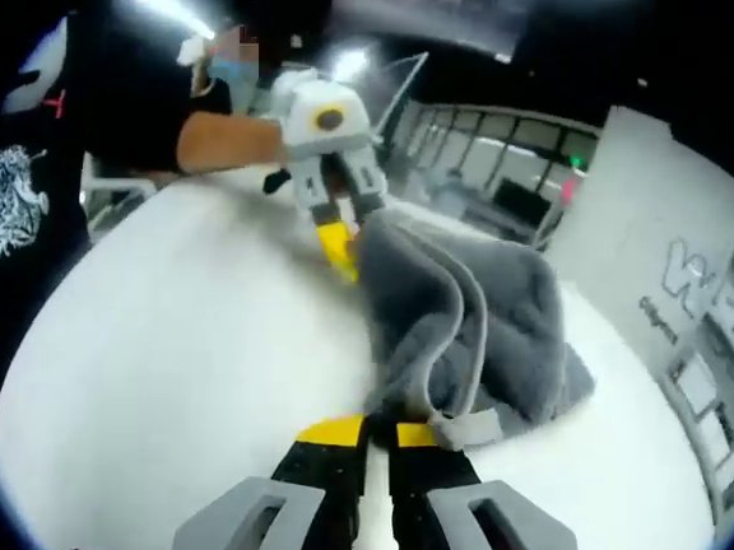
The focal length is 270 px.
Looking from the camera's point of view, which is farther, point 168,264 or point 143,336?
point 168,264

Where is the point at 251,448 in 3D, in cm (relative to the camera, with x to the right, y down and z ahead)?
(-5.5, 8.1, 9.9)

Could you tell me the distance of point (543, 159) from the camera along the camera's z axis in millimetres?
2989

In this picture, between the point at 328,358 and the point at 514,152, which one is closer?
the point at 328,358

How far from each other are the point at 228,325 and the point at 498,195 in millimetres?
4079

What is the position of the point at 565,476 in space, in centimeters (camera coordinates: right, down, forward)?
(16.2, 15.9, 12.6)

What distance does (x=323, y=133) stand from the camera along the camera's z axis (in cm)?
21.1

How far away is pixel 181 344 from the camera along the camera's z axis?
0.425 feet

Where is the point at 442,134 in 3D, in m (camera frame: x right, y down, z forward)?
(1.588, -3.010, 5.029)

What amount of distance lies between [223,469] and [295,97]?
25.8 cm

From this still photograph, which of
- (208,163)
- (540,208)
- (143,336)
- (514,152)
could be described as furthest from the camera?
(514,152)

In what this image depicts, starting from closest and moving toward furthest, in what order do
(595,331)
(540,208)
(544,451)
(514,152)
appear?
(544,451) < (595,331) < (540,208) < (514,152)

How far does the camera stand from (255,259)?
0.766ft

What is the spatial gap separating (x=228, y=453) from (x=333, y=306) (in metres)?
0.142

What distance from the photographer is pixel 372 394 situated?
156mm

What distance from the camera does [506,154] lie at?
360.6 centimetres

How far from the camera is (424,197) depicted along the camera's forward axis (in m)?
2.423

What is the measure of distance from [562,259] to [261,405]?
9.179 ft

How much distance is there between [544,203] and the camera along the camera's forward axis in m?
2.779

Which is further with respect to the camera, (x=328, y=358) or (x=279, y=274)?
(x=279, y=274)

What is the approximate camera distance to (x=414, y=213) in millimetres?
616

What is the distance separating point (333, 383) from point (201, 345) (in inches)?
3.30

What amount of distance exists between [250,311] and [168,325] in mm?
60
